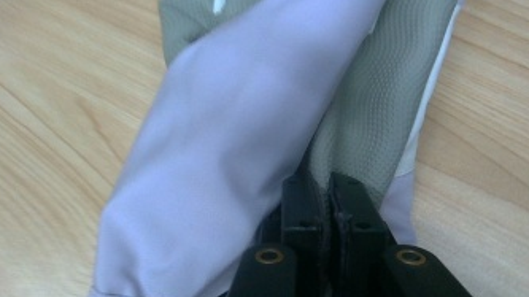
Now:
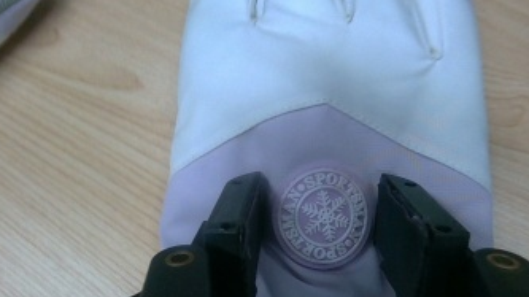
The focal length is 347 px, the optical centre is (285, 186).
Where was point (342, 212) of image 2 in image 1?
out of view
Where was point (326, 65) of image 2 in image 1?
out of view
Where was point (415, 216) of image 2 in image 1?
on the gripper
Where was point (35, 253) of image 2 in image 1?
out of view
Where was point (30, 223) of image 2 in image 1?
out of view
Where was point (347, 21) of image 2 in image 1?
out of view
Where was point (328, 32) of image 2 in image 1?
out of view
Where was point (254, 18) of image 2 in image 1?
out of view
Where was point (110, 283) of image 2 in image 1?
out of view
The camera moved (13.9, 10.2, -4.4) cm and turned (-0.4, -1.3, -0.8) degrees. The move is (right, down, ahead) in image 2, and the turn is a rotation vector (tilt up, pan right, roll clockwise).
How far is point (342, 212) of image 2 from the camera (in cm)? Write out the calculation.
Match in image 1: out of view, so can't triangulate
Depth by eye ≈ 9.4 cm
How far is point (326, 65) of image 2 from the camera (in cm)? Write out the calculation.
Match in image 1: out of view, so can't triangulate
Depth by eye ≈ 10.5 cm
